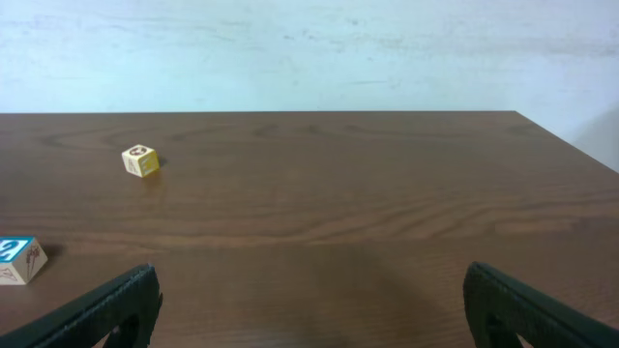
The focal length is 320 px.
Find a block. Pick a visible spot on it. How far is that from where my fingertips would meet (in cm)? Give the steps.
Where the fingertips would meet: pixel (305, 287), depth ~ 9.5 cm
Block: pixel (22, 255), depth ~ 27.2 cm
Forward = object depth - fingertip depth = 27.2 - 9.5 = 17.7 cm
Right of the fingertips ~ -24.8 cm
Down from the fingertips ~ 3.8 cm
Distance = sqrt(forward**2 + right**2 + down**2) = sqrt(17.7**2 + (-24.8)**2 + 3.8**2) = 30.7 cm
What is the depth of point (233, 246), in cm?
32.7
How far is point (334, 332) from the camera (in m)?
0.257
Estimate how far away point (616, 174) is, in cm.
48.1
